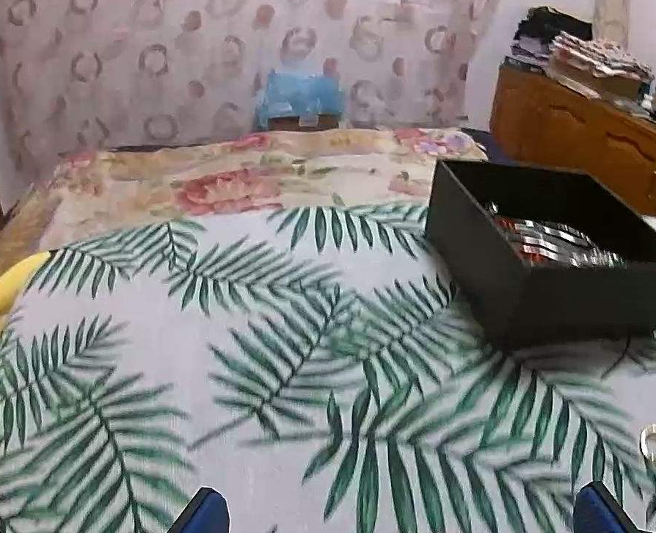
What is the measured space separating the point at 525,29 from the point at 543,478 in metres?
2.321

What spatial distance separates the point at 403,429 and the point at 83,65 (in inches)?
83.57

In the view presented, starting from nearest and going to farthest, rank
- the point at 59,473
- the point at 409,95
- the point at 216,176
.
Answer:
the point at 59,473 → the point at 216,176 → the point at 409,95

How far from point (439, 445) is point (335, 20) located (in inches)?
80.99

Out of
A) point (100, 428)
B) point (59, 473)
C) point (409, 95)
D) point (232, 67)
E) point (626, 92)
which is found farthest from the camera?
point (409, 95)

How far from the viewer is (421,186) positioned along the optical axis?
112.6cm

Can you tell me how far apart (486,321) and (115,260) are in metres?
0.246

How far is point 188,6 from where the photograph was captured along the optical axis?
1.660m

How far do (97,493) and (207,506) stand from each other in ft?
0.317

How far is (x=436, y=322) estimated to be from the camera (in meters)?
0.241

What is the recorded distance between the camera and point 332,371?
0.690ft

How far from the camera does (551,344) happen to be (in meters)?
0.226

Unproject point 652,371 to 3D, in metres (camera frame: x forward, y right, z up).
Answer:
(0.210, 0.190, -0.053)

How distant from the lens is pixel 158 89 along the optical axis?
1.823 metres

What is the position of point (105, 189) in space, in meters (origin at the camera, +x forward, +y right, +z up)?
(1.108, -0.601, 0.231)

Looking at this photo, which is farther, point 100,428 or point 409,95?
point 409,95

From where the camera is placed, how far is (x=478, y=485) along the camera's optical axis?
0.158m

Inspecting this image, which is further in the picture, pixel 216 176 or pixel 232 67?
pixel 232 67

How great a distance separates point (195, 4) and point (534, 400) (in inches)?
80.00

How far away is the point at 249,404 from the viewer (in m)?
0.194

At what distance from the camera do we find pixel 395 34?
1.901 metres

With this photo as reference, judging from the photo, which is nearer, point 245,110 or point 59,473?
point 59,473

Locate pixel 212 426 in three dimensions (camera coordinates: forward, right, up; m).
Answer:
(0.184, -0.052, -0.067)
